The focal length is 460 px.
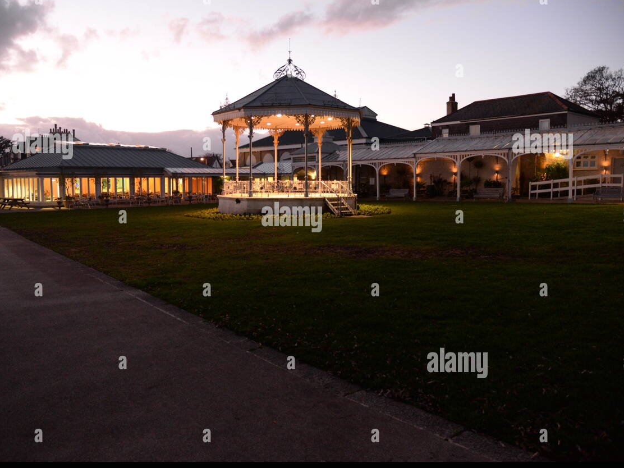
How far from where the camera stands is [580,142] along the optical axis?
29243mm

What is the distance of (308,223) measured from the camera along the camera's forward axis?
2107 cm

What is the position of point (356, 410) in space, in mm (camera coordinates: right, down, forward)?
(387, 1562, 4100)

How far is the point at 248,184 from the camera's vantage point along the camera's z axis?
25.6 meters

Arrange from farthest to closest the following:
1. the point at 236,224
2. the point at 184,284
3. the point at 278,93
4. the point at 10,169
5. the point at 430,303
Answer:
the point at 10,169
the point at 278,93
the point at 236,224
the point at 184,284
the point at 430,303

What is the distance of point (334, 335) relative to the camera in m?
5.97

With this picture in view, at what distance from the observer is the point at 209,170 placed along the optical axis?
47.6 meters

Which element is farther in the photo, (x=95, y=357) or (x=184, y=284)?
(x=184, y=284)

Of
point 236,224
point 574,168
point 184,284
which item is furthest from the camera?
point 574,168

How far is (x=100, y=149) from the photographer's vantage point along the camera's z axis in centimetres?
4289

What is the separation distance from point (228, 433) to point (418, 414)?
163 centimetres

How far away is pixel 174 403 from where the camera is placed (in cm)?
420

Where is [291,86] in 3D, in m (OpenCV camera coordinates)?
(-1.22, -8.59, 27.24)

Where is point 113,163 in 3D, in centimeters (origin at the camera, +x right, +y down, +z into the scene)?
(-1791, -634, 4117)

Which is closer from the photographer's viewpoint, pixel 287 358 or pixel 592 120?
pixel 287 358

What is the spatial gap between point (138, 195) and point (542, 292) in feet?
134

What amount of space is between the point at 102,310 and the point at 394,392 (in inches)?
200

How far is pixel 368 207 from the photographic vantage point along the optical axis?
28261 millimetres

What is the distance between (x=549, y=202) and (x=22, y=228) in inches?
1161

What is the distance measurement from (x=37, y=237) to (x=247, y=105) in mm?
12747

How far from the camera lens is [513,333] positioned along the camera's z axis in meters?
5.96

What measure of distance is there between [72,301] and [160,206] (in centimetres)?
3006

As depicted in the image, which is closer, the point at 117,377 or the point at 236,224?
the point at 117,377
